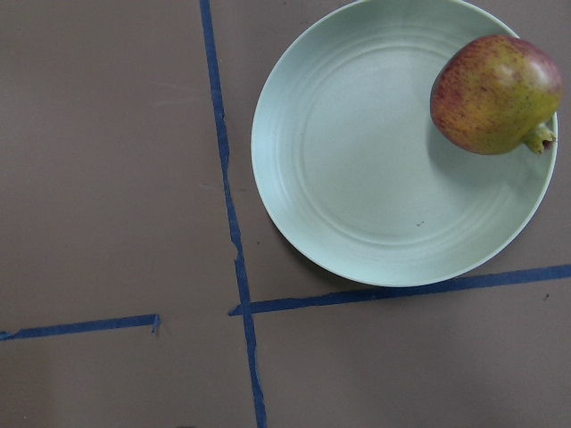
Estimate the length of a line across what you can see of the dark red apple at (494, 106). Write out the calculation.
Real size ≈ 7.7 cm
Edge pixels: (488, 154), (504, 36)
Size in the image = √((504 − 488)² + (154 − 36)²) = 119 px
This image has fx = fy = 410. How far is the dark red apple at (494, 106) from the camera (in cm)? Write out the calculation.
Depth = focal length × real size ÷ size in the image = 410 × 7.7 ÷ 119 = 26.5 cm
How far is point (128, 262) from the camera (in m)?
0.41
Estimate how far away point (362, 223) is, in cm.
34.7
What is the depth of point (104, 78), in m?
0.42
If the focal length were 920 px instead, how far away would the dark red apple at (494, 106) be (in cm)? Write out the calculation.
Depth = focal length × real size ÷ size in the image = 920 × 7.7 ÷ 119 = 59.5 cm
